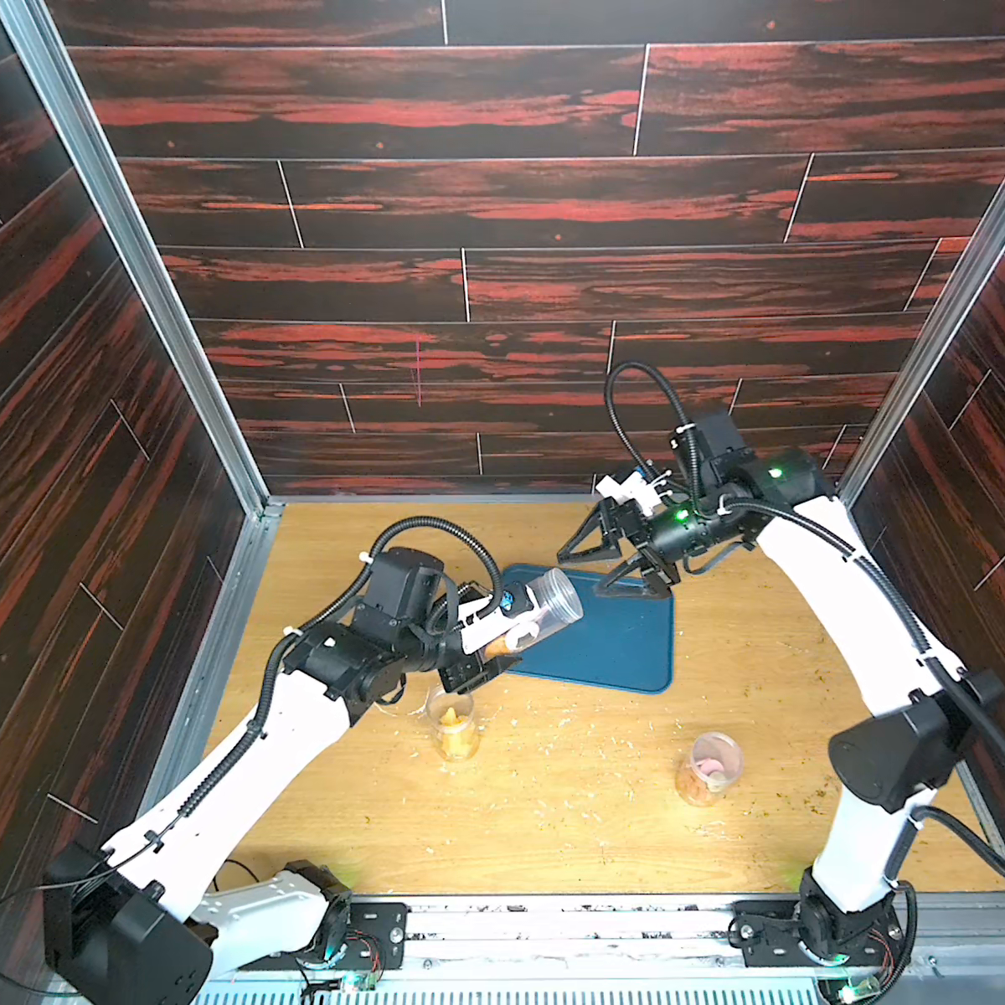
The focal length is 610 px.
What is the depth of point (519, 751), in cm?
90.3
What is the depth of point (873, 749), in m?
0.49
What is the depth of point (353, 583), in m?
0.58
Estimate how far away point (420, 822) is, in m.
0.84
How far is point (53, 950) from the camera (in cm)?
41.4
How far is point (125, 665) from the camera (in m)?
0.86
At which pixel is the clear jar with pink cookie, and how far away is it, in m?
(713, 769), 0.837 m
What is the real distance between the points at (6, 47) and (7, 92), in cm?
4.7
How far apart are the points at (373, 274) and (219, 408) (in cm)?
39.0
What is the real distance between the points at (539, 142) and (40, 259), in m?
0.61
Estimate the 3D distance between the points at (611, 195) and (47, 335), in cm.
71.6
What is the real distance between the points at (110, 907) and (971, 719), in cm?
62.6
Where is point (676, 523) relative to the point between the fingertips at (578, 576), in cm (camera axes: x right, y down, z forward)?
9.5, -5.8, -7.4
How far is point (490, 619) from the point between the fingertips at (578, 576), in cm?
13.6
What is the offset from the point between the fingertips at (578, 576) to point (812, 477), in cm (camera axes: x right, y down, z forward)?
19.3, -9.3, -16.6
